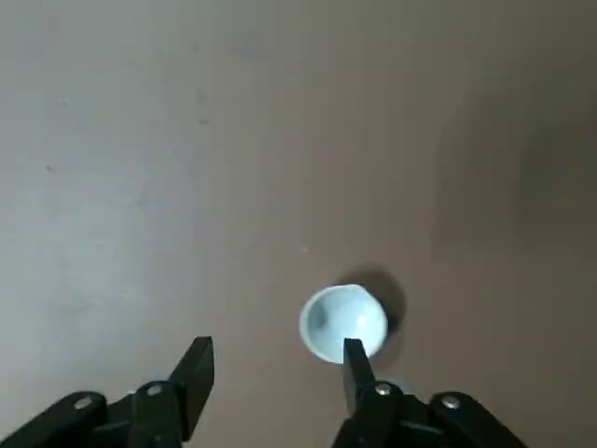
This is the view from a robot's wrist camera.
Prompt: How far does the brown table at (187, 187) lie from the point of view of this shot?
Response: About 30.2 centimetres.

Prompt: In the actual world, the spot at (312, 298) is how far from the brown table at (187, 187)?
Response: About 14.0 centimetres.

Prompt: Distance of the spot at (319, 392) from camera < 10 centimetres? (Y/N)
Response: N.

